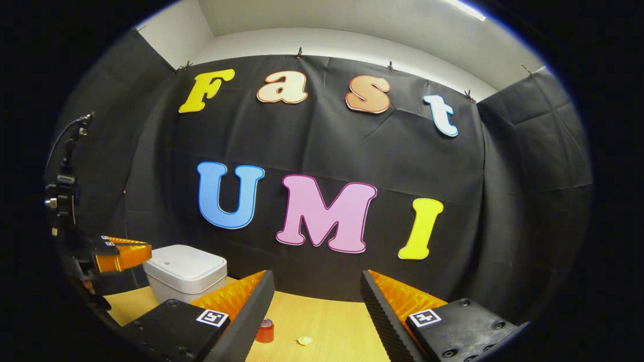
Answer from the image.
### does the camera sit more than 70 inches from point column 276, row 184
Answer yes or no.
No.

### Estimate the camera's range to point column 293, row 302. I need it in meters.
It's roughly 0.624 meters from the lens.

